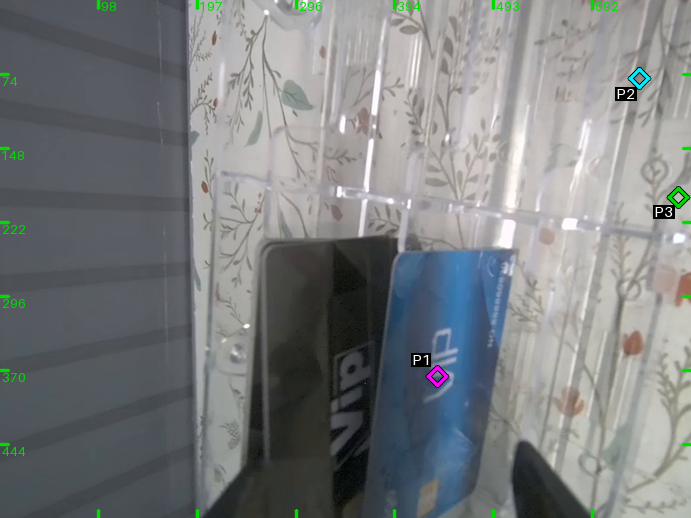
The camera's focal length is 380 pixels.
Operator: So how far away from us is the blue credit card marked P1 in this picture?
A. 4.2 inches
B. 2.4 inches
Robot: A
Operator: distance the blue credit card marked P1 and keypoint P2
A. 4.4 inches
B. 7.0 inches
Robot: A
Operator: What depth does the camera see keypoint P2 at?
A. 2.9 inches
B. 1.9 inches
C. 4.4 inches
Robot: C
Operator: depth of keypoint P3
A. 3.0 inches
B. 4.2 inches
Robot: B
